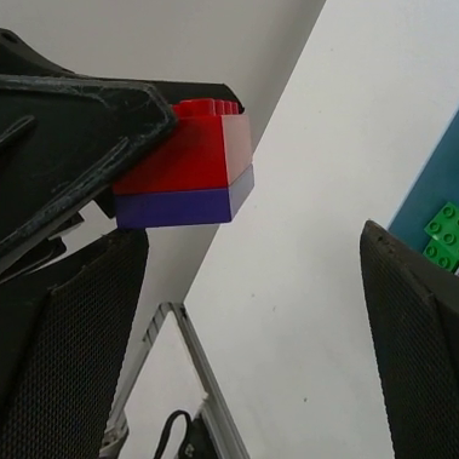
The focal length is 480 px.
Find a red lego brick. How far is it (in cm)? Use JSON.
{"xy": [204, 156], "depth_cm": 12.5}
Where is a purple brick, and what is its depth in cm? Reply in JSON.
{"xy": [193, 207], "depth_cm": 12.8}
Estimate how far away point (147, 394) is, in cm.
80.6
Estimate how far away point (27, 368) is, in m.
0.077
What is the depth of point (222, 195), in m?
0.126
